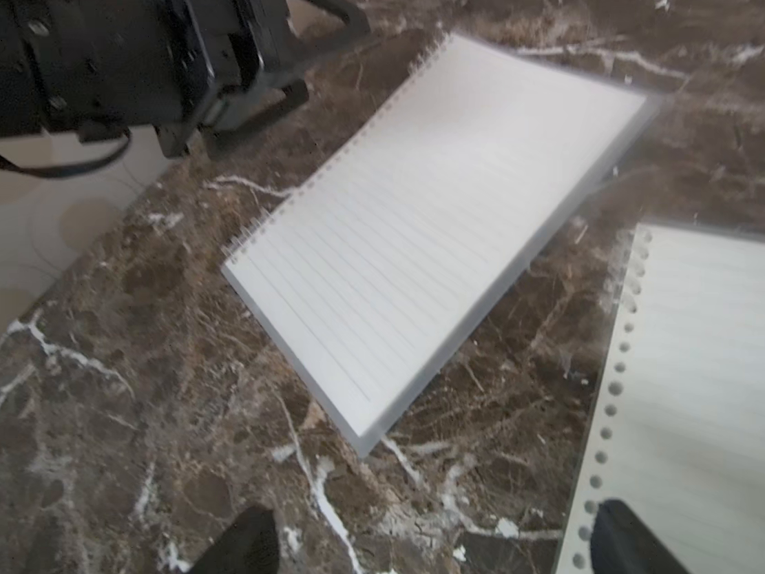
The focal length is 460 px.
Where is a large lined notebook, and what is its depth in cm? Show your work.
Location: (374, 269)
Opposite edges: (291, 363), (548, 65)
Span in the image = √((548 - 291)² + (363 - 65)²) = 394 px
Actual span ≈ 26.4 cm
Distance from the camera = focal length × actual span / span in the image = 460 × 26.4 / 394 = 30.8 cm
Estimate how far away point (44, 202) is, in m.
0.445
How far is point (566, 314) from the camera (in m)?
0.239
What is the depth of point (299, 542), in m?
0.225
